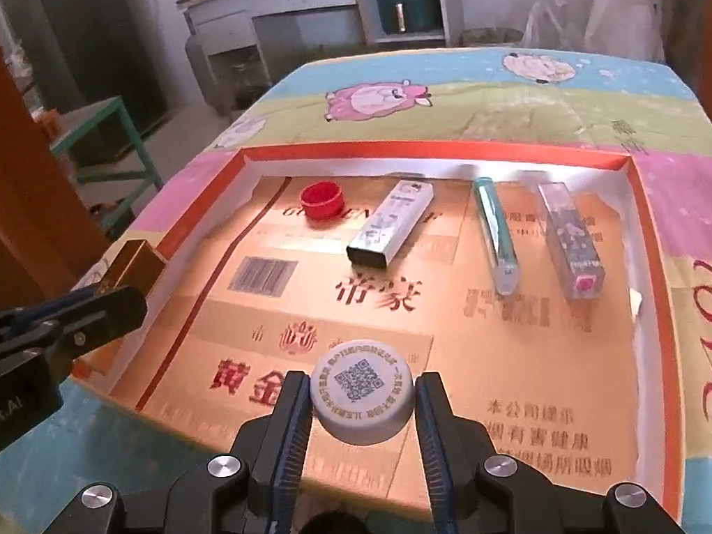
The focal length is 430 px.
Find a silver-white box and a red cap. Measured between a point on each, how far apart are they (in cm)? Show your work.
Silver-white box: pixel (392, 222), depth ≈ 25.9 cm
Red cap: pixel (323, 200), depth ≈ 30.8 cm
Difference across the image ≈ 5.1 cm
Depth difference = 30.8 − 25.9 = 4.9 cm
Distance = √(difference across the image² + depth difference²) = √(5.1² + 4.9²) = 7.1 cm
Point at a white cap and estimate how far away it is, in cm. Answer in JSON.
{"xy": [362, 399], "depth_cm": 11.4}
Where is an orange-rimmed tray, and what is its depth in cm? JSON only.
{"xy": [650, 241], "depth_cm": 19.4}
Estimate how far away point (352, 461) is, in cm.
17.6
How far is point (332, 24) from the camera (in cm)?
176.2
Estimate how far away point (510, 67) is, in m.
0.448
